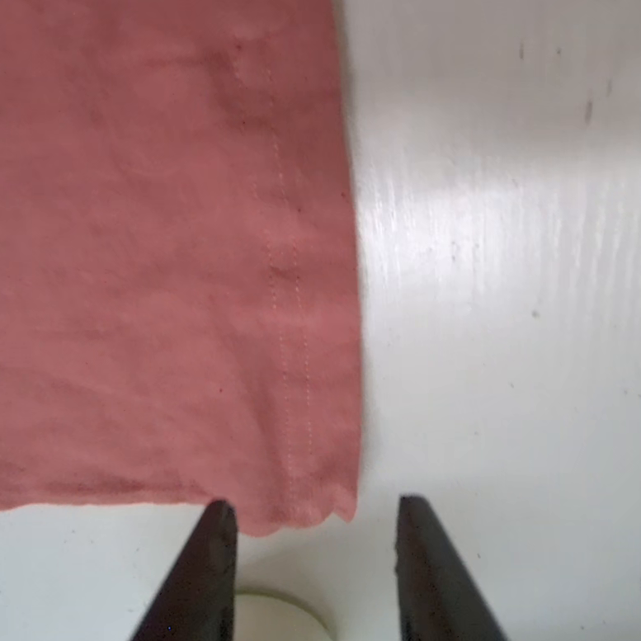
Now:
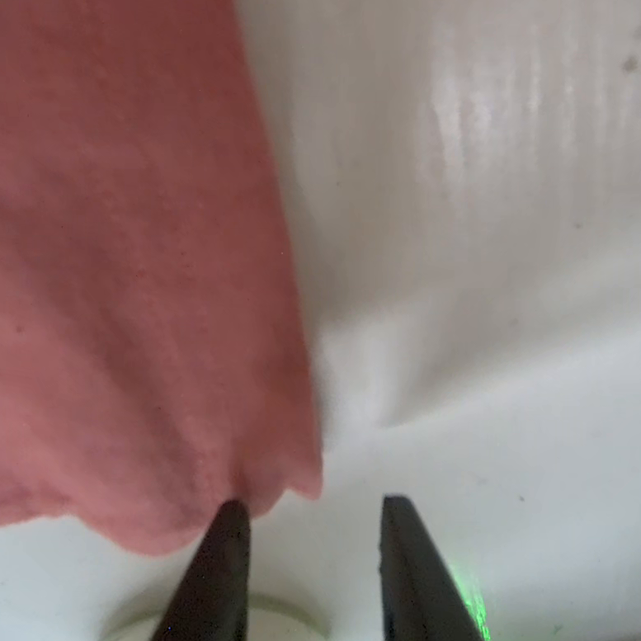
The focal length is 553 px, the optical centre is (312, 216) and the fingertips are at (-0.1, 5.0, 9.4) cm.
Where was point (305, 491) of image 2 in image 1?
[344, 513]
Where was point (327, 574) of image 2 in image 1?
[343, 588]
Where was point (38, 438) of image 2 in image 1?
[204, 451]
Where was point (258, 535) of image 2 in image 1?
[297, 544]
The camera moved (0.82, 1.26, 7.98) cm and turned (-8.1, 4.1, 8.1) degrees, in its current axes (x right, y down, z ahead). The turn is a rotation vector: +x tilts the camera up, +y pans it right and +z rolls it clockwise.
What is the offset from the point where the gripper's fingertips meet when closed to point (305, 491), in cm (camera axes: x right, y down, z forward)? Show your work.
Same point in image 1: (344, 513)
Lens distortion: small, but non-square pixels can throw off triangulation
Estimated depth ≈ 11.0 cm
Right of the camera ≈ -0.2 cm
Down from the camera ≈ 5.1 cm
Offset = (right, down, depth) - fingertips = (-0.2, 5.1, 11.0) - (-0.1, 5.0, 9.4) = (-0.1, 0.1, 1.6) cm
Between the fingers? maybe
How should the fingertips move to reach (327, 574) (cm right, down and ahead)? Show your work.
Same point in image 1: (343, 588)
Lens distortion: small, but non-square pixels can throw off triangulation
Estimated depth ≈ 13.1 cm
Right of the camera ≈ 0.3 cm
Down from the camera ≈ 8.0 cm
Offset = (right, down, depth) - fingertips = (0.3, 8.0, 13.1) - (-0.1, 5.0, 9.4) = (0.4, 3.0, 3.7) cm
Between the fingers? no
